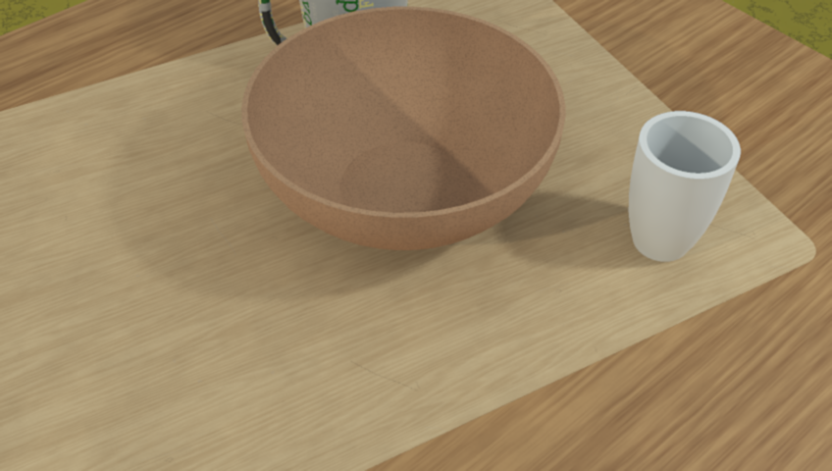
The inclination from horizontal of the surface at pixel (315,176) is 36°.
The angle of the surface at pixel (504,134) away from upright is 45°.
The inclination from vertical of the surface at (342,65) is 29°.
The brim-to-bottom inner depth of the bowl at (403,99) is 84 millimeters.
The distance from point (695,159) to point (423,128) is 214 millimeters.
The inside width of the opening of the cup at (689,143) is 55 millimeters.
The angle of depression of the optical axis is 48°.
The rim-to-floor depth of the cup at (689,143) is 87 millimeters.
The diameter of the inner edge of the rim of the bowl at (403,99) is 216 millimeters.
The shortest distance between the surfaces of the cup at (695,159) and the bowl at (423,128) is 50 millimeters.
